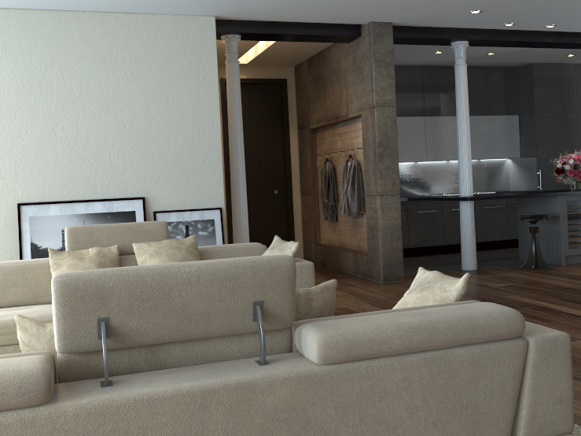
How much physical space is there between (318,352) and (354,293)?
525cm

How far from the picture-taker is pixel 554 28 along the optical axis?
8558mm

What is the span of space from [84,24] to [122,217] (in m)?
1.94

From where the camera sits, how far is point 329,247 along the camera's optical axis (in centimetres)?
962

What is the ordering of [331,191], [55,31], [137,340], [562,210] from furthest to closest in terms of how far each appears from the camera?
[331,191] → [562,210] → [55,31] → [137,340]

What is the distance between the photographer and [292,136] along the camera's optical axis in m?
10.6

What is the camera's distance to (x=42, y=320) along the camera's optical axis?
15.8ft

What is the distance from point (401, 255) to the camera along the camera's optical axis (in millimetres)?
8012

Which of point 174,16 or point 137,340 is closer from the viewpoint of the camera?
point 137,340

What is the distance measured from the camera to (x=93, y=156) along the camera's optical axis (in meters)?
7.01

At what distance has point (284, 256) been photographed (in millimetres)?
2426

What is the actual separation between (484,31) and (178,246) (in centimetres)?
515

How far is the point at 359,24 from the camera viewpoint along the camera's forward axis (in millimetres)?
7921

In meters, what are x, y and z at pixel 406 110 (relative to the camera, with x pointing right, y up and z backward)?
(1.83, 1.70, -10.92)

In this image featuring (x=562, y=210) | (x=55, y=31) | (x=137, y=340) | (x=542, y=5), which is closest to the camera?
(x=137, y=340)

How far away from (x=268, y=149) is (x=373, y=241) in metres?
3.09

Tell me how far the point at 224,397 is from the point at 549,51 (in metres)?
9.47

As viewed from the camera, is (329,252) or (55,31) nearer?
(55,31)

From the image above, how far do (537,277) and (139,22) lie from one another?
203 inches

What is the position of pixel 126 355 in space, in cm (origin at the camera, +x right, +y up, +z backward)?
(-54, -45, -234)

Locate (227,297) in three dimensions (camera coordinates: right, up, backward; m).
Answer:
(-0.21, -0.26, -2.34)

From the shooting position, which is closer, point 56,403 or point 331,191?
point 56,403

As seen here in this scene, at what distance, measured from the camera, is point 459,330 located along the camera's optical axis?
2.41m
